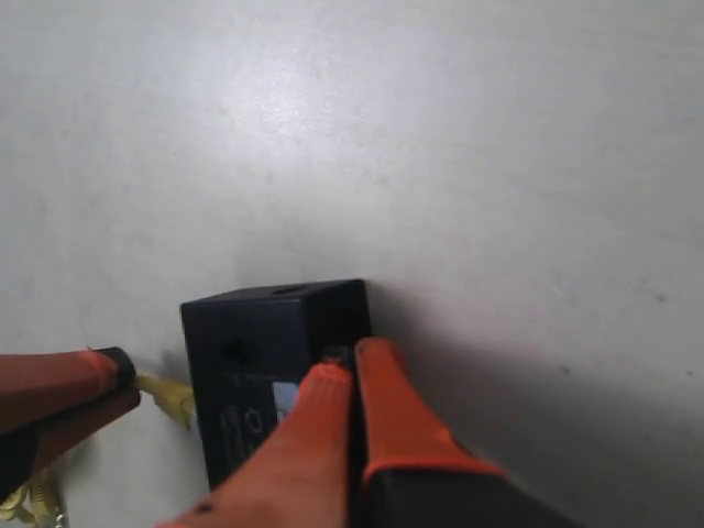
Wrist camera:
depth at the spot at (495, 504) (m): 0.062
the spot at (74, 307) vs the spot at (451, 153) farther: spot at (74, 307)
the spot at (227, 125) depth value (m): 0.165
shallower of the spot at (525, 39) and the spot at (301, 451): spot at (301, 451)
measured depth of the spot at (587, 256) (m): 0.101
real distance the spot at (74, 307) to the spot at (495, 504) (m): 0.240
